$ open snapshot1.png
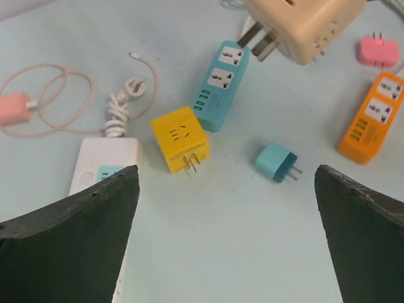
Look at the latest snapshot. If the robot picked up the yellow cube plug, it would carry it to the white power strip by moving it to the left in the frame.
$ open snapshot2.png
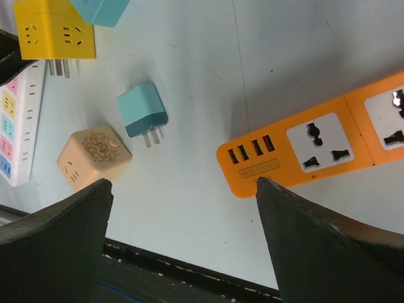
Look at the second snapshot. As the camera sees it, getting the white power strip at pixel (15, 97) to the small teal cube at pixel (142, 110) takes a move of 201 millimetres right, 38 millimetres down and 122 millimetres back.
